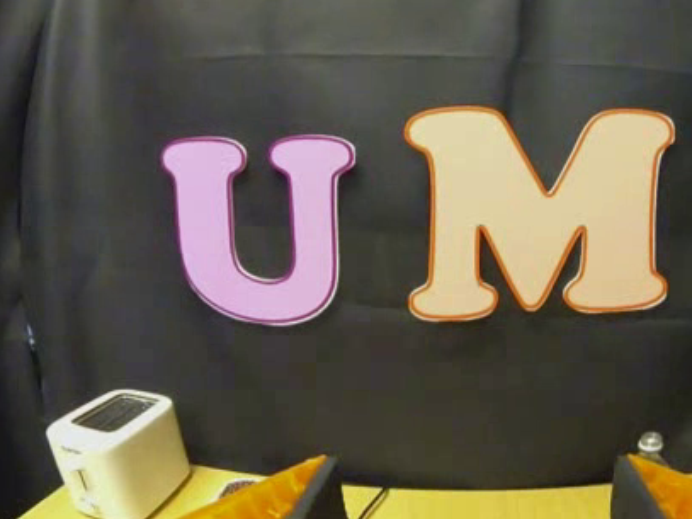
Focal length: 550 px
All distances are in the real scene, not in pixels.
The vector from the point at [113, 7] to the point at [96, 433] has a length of 76 cm.
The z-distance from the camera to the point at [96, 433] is 66 cm.
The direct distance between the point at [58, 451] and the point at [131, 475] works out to 11 cm.
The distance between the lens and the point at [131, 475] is 65 cm.
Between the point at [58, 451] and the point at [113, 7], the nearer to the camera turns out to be the point at [58, 451].
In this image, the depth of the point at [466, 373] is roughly 70 cm.
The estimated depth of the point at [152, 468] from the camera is 70 cm.
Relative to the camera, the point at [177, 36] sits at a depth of 77 cm.
